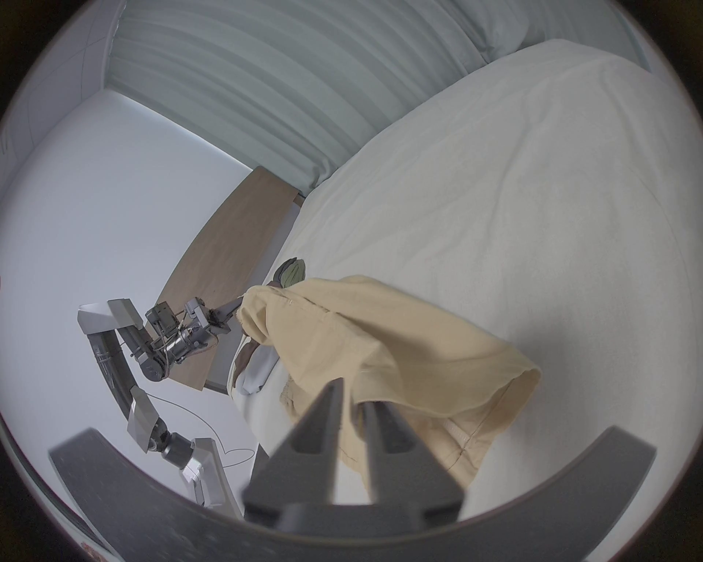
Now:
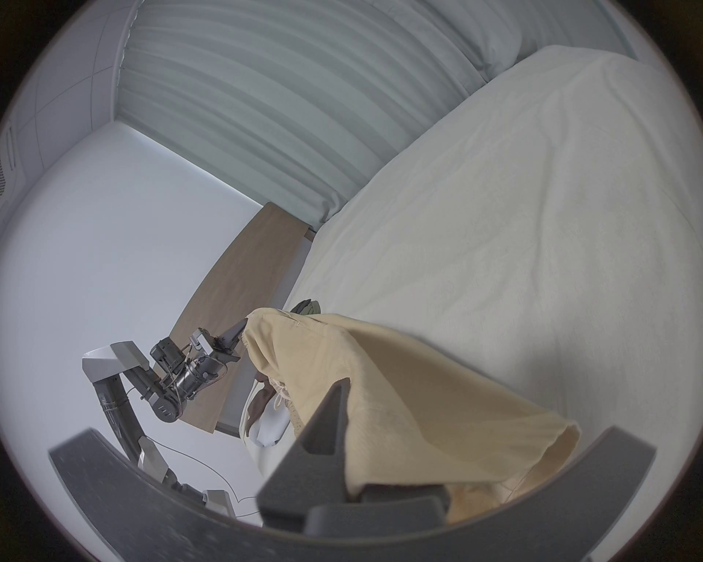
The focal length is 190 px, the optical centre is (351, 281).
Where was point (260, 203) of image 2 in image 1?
[250, 167]
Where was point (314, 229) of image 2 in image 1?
[304, 195]
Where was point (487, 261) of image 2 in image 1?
[451, 216]
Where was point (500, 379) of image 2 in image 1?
[451, 310]
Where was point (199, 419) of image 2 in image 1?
[188, 376]
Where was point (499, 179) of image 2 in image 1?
[474, 150]
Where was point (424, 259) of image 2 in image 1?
[399, 216]
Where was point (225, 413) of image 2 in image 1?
[214, 371]
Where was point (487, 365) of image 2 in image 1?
[442, 299]
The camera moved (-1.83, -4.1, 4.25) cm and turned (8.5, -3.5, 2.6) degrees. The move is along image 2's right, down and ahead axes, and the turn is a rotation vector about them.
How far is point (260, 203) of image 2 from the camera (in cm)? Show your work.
Match in image 1: (250, 167)
Lens distortion: too large to triangulate
Estimated depth ≈ 138.3 cm
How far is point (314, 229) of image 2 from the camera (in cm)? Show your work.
Match in image 1: (304, 195)
Lens distortion: small
Without the rotation = (304, 195) rotated by (-8.5, 3.5, -2.6) degrees = (315, 230)
Parallax in x = 315 - 314 = 1 px, too small to triangulate
Estimated depth ≈ 149.1 cm
